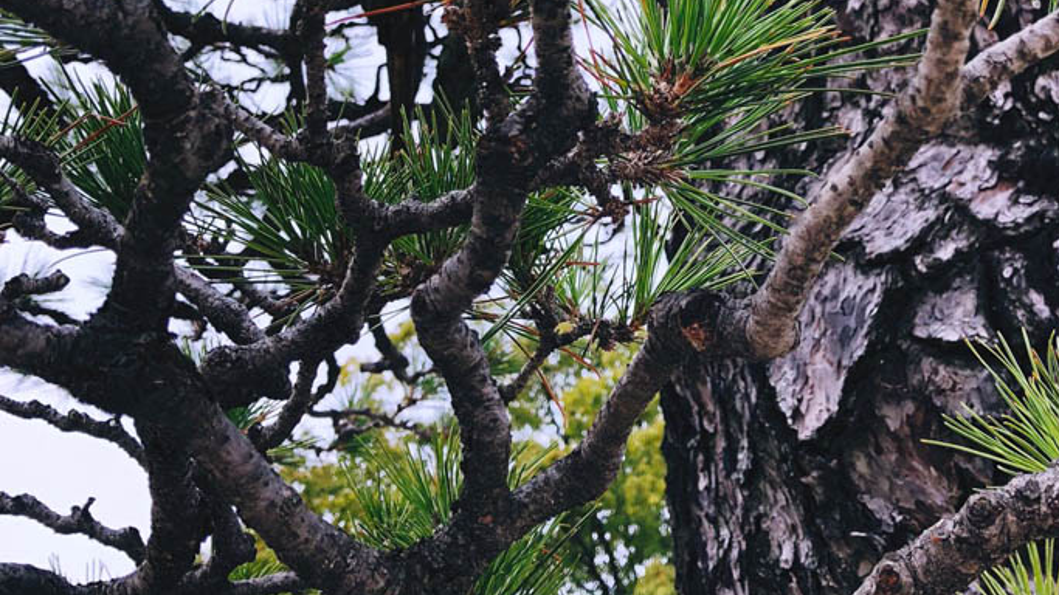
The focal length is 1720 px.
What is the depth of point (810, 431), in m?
1.193
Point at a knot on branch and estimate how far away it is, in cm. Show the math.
Position in the image: (689, 324)
Edge pixels: (650, 341), (726, 307)
Span in the image = √((726 - 650)² + (341 - 307)²) = 83 px
Real span ≈ 5.0 cm
Depth = focal length · real span / span in the image = 1720 · 5.0 / 83 = 103.6 cm
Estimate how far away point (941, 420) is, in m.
1.155
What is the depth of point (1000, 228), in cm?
119.1
